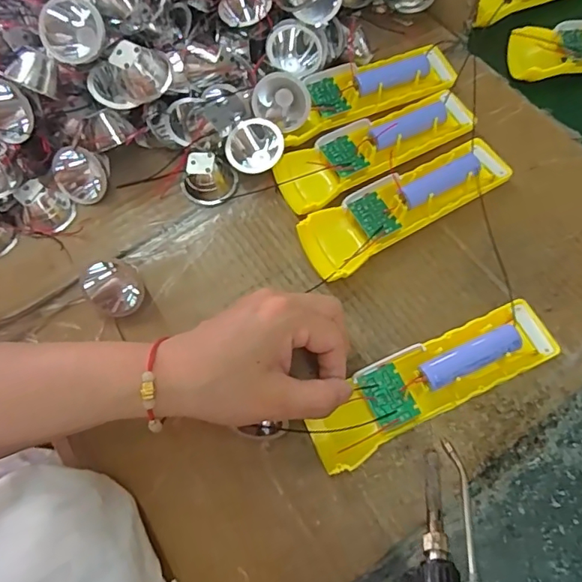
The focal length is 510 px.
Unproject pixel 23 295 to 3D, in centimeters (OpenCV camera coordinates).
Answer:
(-18.4, 0.2, 36.5)

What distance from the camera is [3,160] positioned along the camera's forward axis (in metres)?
0.36

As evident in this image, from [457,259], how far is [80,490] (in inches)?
10.65

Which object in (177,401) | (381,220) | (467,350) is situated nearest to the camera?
(177,401)

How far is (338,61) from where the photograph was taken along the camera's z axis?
393 millimetres

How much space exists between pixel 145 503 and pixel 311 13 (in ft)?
1.20

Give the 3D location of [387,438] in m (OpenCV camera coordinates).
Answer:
(0.057, 0.085, 0.298)

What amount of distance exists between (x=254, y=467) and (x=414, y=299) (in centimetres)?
15.2

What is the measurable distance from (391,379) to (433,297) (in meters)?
0.07

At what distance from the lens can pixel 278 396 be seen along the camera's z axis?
27.1cm

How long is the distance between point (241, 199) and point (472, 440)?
0.23 m

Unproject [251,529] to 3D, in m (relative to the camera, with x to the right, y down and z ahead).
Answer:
(-0.022, 0.139, 0.308)

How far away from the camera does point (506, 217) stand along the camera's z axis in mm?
360

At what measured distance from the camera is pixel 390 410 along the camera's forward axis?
0.979 feet

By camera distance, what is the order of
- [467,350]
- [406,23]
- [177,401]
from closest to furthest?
1. [177,401]
2. [467,350]
3. [406,23]

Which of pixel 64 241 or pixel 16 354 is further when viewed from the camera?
pixel 64 241

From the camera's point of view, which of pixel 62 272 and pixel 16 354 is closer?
pixel 16 354

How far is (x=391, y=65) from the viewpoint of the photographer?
387 mm

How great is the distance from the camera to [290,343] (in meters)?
0.27

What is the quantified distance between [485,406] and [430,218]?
130 mm

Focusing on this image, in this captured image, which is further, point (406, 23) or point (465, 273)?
point (406, 23)

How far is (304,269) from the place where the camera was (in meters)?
0.37

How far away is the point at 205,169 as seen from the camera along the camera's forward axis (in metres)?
0.37
